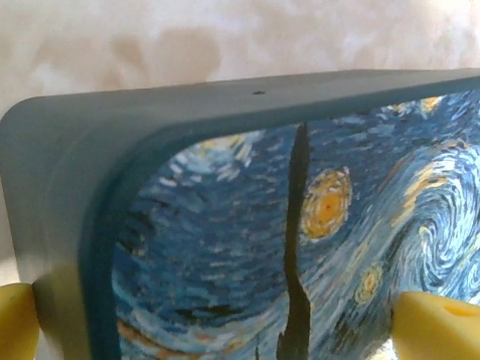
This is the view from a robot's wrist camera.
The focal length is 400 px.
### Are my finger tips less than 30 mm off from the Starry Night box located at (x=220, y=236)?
no

